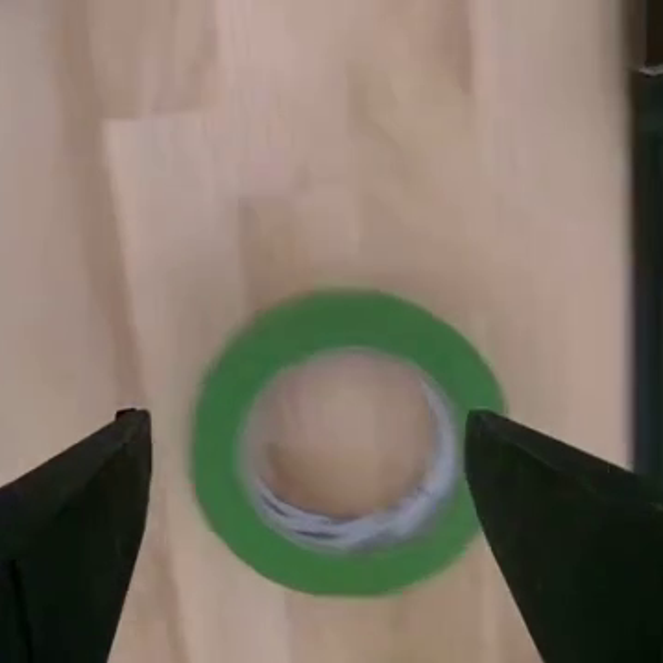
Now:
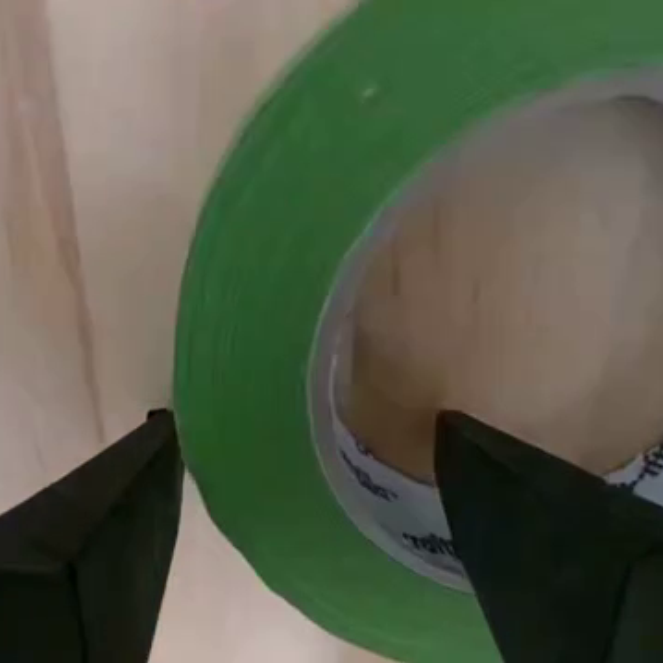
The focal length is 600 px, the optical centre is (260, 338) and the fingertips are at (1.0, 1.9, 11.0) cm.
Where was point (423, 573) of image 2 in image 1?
[308, 548]
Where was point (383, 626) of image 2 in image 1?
[292, 575]
